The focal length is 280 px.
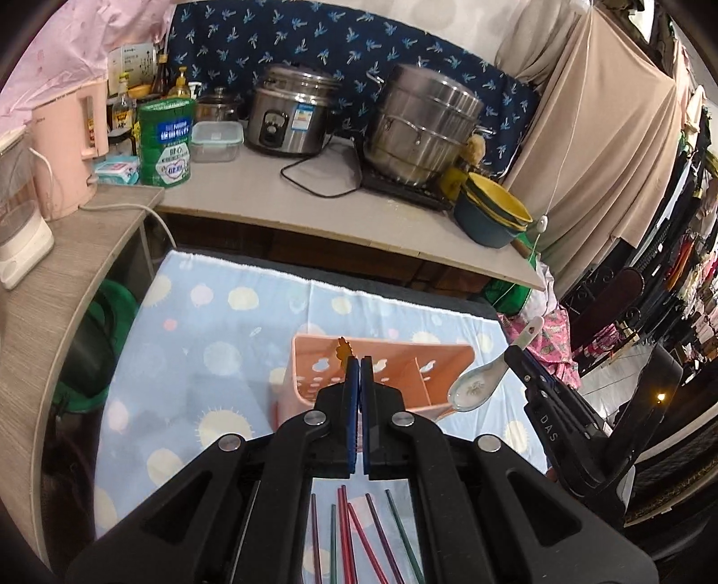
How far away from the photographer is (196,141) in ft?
1.656

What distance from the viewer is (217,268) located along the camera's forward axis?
391mm

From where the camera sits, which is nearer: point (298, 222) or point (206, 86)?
point (298, 222)

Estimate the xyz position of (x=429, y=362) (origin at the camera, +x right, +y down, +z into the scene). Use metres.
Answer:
(0.073, 0.075, 0.277)

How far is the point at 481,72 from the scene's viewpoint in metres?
0.708

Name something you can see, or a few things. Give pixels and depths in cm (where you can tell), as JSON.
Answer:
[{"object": "pink kettle", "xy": [67, 144]}, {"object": "steel steamer pot", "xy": [422, 126], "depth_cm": 57.6}, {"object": "pink perforated utensil basket", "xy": [418, 360], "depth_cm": 26.8}, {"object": "green tin", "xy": [166, 144], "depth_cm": 38.3}, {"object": "counter", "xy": [350, 216], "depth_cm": 59.1}, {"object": "rice cooker", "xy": [292, 117], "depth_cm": 59.6}]

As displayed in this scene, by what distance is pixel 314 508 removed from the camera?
22.5cm

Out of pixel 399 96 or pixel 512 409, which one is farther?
pixel 399 96

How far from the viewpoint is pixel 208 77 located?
0.666 metres

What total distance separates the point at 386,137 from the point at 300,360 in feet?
2.044

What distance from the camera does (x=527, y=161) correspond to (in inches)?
33.97

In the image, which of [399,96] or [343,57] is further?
[343,57]

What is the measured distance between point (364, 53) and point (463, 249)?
72.8cm

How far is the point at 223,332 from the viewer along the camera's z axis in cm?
32.6

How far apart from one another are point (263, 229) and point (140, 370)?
1.382ft

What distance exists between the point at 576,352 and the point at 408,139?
1090 mm

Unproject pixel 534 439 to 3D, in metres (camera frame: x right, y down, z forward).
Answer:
(0.316, 0.266, 0.372)

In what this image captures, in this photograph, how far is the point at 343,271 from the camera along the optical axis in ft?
2.414
